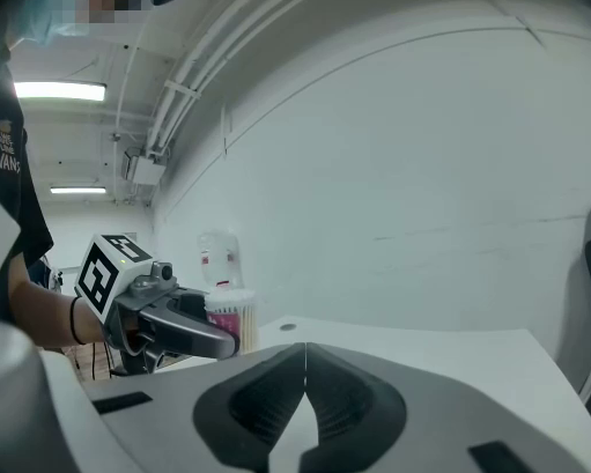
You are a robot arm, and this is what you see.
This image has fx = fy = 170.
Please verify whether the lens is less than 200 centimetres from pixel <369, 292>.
yes

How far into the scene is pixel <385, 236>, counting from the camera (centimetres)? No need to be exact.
72 centimetres

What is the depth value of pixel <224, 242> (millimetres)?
1388 millimetres

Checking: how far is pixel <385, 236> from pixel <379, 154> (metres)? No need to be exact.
0.39 metres

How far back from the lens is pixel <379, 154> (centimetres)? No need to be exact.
73 centimetres

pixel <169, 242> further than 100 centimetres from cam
yes

